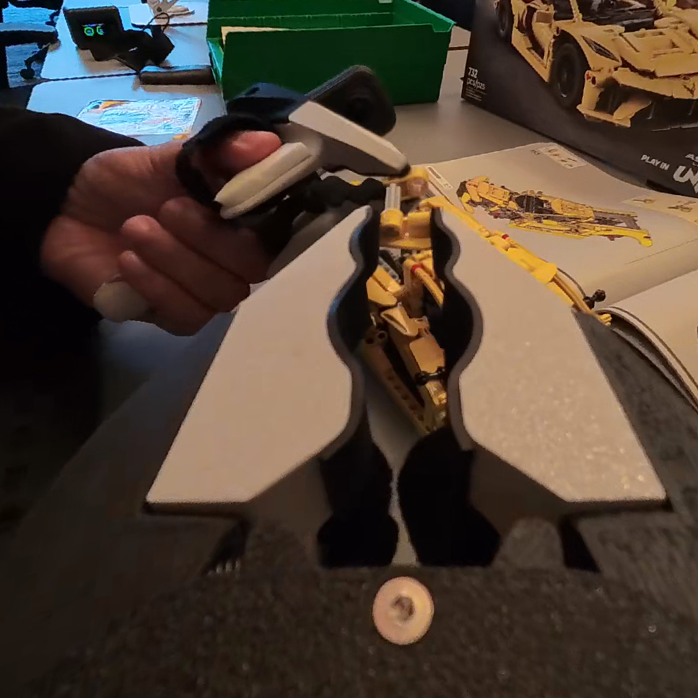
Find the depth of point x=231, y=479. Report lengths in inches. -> It's 2.9 inches away.
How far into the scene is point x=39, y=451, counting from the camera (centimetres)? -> Point x=39, y=451 sits about 25.7 centimetres away.
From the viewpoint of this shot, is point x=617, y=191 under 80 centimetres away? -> yep
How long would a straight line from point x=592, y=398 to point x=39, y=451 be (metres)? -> Around 0.254 metres.
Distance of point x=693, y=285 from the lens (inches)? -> That's 11.7 inches.
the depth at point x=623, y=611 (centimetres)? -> 5.1 centimetres.
